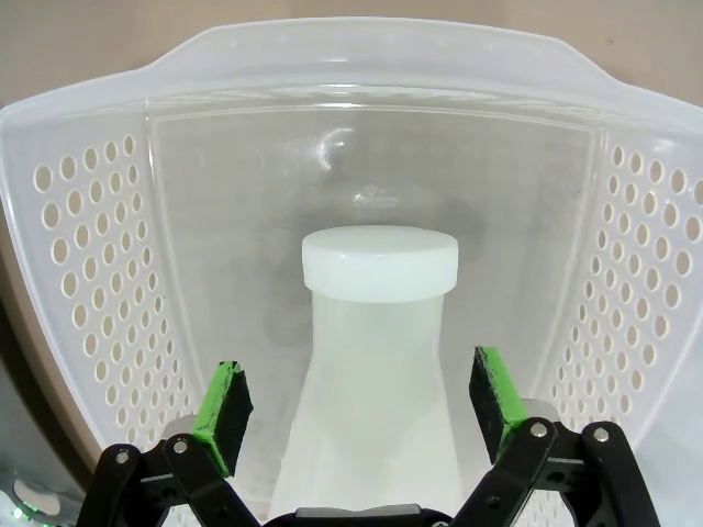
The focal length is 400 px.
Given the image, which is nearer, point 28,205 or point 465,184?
point 28,205

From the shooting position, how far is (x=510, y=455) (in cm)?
8.3

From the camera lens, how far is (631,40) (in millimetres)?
118

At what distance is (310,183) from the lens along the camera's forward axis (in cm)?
15.2

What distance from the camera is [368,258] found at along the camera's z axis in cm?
11.8

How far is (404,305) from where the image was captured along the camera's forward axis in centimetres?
12.1

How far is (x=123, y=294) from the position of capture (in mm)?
136

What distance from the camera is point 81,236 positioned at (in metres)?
0.110

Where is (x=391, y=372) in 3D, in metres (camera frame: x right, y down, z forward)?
(0.012, 0.033, 0.125)

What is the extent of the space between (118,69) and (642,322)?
0.227m

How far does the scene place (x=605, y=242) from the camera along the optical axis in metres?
0.142

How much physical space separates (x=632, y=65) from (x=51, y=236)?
8.88 inches

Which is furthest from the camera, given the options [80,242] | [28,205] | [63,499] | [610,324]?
[63,499]

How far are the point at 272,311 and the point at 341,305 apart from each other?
0.065 meters

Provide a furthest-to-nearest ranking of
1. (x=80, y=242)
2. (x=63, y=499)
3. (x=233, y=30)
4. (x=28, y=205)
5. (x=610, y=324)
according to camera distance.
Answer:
(x=63, y=499), (x=610, y=324), (x=80, y=242), (x=28, y=205), (x=233, y=30)

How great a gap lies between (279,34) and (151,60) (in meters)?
0.100

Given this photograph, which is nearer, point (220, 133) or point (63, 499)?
point (220, 133)

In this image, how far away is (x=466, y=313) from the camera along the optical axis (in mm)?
177

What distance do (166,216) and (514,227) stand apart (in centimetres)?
14.8

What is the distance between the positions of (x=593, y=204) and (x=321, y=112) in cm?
11.9

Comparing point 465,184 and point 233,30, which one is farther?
point 465,184

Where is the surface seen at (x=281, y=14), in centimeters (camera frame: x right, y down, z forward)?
(-2.6, -9.3, 12.3)

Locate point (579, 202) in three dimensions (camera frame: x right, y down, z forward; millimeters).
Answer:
(98, -29, 151)
